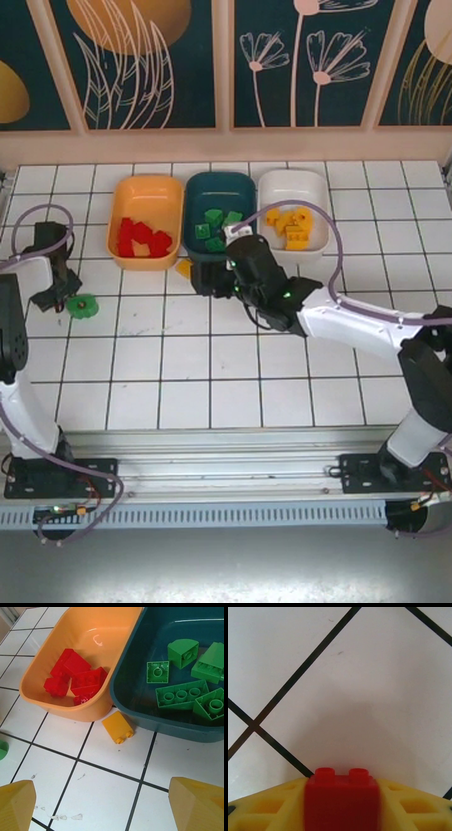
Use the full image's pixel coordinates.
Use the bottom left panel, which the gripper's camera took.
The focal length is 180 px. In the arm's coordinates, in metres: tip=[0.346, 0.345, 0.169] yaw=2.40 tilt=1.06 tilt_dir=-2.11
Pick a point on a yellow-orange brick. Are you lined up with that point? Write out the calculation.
Yellow-orange brick: at (118, 727)
Spot straight below the gripper: (145, 815)
Gap right in the image ≈ -0.019 m
Gap up in the image ≈ 0.113 m
Image right, in the arm's axes = (cos(yaw), sin(yaw)) = (cos(2.40), sin(2.40)) = (-0.737, 0.675)
Image up, in the arm's axes = (-sin(yaw), cos(yaw)) = (-0.675, -0.737)
Move = gap right × image right + gap up × image up = -0.019 × (-0.737, 0.675) + 0.113 × (-0.675, -0.737) = (-0.062, -0.096) m
Target = tip + move = (0.346, 0.345) + (-0.062, -0.096) = (0.284, 0.249) m
Distance to move = √((-0.062)² + (-0.096)²) = 0.114 m
Lined up (within 0.02 m)? 0.114 ≥ 0.02, so no
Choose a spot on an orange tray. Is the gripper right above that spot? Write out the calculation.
Orange tray: at (87, 639)
Spot straight below the gripper: (145, 815)
Gap right in the image ≈ -0.069 m
Gap up in the image ≈ 0.341 m
Image right, in the arm's axes = (cos(yaw), sin(yaw)) = (cos(2.40), sin(2.40)) = (-0.737, 0.675)
Image up, in the arm's axes = (-sin(yaw), cos(yaw)) = (-0.675, -0.737)
Move = gap right × image right + gap up × image up = -0.069 × (-0.737, 0.675) + 0.341 × (-0.675, -0.737) = (-0.179, -0.298) m
Target = tip + move = (0.346, 0.345) + (-0.179, -0.298) = (0.167, 0.047) m
Distance to move = √((-0.179)² + (-0.298)²) = 0.348 m
Lined up (within 0.02 m)? 0.348 ≥ 0.02, so no
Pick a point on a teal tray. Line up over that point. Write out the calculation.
Teal tray: at (132, 691)
Spot straight below the gripper: (145, 815)
Gap right in the image ≈ 0.008 m (as if seen from straight overhead; perspective puts the point's pixel left of the landing spot)
Gap up in the image ≈ 0.169 m
Image right, in the arm's axes = (cos(yaw), sin(yaw)) = (cos(2.40), sin(2.40)) = (-0.737, 0.675)
Image up, in the arm's axes = (-sin(yaw), cos(yaw)) = (-0.675, -0.737)
Move = gap right × image right + gap up × image up = 0.008 × (-0.737, 0.675) + 0.169 × (-0.675, -0.737) = (-0.120, -0.119) m
Target = tip + move = (0.346, 0.345) + (-0.120, -0.119) = (0.226, 0.226) m
Distance to move = √((-0.120)² + (-0.119)²) = 0.169 m
Lined up before the move (within 0.02 m)? 0.169 ≥ 0.02, so no
